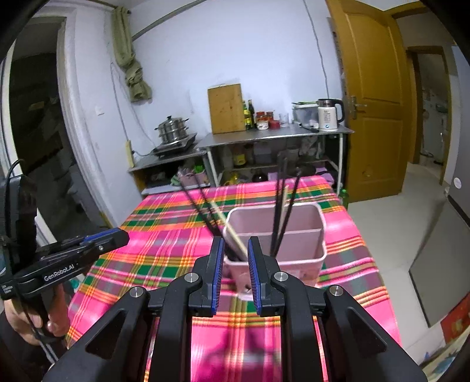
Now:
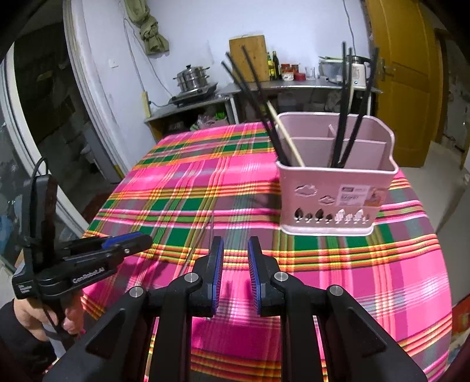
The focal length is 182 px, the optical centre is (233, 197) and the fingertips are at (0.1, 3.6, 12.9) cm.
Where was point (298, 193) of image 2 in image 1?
[243, 276]
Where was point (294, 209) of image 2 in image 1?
[243, 285]
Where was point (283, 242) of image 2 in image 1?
[239, 306]
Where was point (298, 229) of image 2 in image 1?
[249, 296]
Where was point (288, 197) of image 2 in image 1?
[236, 278]
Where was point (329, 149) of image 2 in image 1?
[269, 241]
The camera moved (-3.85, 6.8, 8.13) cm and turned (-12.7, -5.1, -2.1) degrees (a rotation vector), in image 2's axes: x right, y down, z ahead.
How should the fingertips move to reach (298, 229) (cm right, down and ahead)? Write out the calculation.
In image 1: (249, 296)
Lens distortion: too large to triangulate
Depth by eye ≈ 24.0 cm
Right of the camera ≈ 9.0 cm
Down from the camera ≈ 4.5 cm
From the fingertips = (right, down, depth) - fingertips = (9.0, 4.5, 24.0) - (0.1, 3.6, 12.9) = (8.9, 0.9, 11.1) cm
Between the fingers? no
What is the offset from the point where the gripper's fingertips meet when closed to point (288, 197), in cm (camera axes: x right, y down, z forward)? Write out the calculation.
In image 1: (236, 278)
Lens distortion: small
Corrected for the turn = (236, 278) rotated by (12.7, 5.1, 2.1) degrees = (249, 234)
Parallax in x = 249 - 288 = -39 px
Pixels from centre = 249 - 233 = 16 px
Depth = (focal length × move right - pixels from centre × move ahead) / parallax = (182 × (-3.85) - 16 × 8.13) / (-39) = (-700.7 - 130.08) / (-39) = -830.78 / (-39) = 21.3 cm
Right of the camera = (x - centre x) × depth / focal length = (288 - 233) × 21.3 / 182 = 6.4 cm
Down from the camera = (y - centre y) × depth / focal length = (197 - 197) × 21.3 / 182 = 0.0 cm
From the fingertips = (right, down, depth) - fingertips = (6.4, 0.0, 21.3) - (0.1, 3.6, 12.9) = (6.3, -3.6, 8.4) cm
Between the fingers? no
